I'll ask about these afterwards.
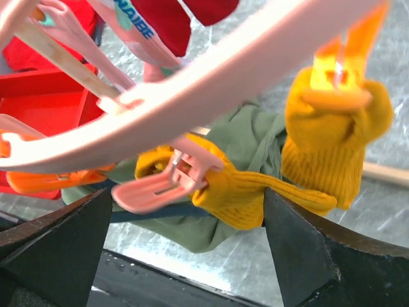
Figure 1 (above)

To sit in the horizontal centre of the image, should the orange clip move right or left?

Left.

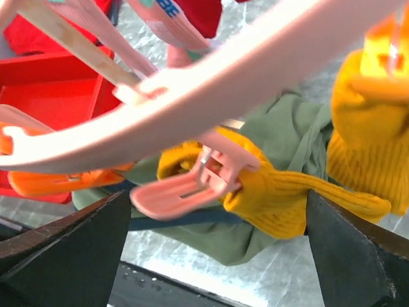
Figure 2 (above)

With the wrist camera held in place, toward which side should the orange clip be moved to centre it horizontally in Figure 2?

Left.

